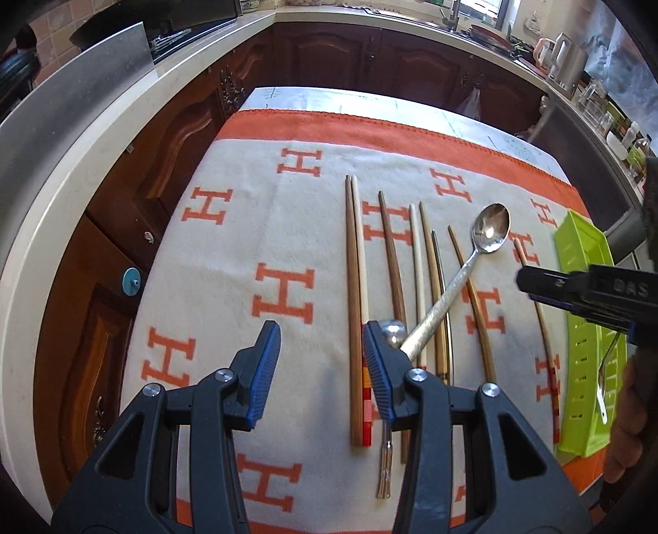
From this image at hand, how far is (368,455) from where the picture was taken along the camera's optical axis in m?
0.133

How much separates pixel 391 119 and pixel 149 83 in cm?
33.9

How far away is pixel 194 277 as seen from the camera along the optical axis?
189 mm

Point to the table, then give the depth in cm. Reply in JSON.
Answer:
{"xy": [263, 97], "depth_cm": 34.3}

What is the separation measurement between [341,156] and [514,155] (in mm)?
336

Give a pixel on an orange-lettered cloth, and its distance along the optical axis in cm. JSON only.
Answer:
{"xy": [247, 255], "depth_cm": 20.2}

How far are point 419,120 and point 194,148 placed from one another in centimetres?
37.0

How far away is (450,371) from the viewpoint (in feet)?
0.525

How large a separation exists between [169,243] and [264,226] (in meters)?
0.093

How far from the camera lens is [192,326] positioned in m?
0.171

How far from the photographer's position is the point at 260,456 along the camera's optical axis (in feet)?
0.424

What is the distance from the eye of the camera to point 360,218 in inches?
8.71

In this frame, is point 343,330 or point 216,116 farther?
point 216,116

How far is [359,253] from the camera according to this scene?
20.4 cm

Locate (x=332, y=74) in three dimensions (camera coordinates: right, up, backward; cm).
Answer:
(3.5, 64.0, -71.2)

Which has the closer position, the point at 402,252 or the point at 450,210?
the point at 402,252

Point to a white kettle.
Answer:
[556,57]

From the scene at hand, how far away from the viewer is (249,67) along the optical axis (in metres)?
0.501

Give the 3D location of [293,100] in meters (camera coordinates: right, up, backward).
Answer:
(-0.045, 0.247, -0.337)

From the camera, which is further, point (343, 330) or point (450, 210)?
point (450, 210)
